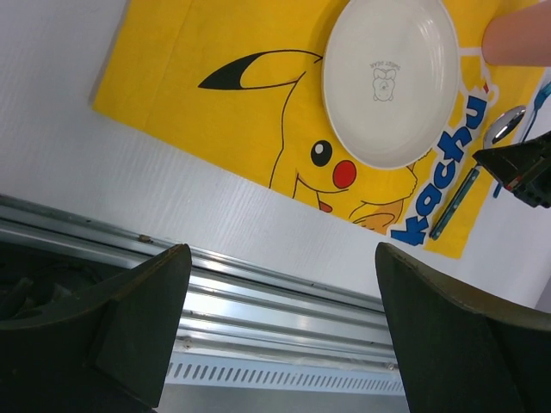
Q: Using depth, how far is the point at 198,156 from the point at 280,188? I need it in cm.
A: 9.6
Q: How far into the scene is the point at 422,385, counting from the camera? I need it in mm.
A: 98
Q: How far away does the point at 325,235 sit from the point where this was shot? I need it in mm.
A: 416
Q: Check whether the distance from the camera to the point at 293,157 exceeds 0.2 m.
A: yes
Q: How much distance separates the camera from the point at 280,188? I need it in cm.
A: 36.9
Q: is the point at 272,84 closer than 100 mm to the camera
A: no
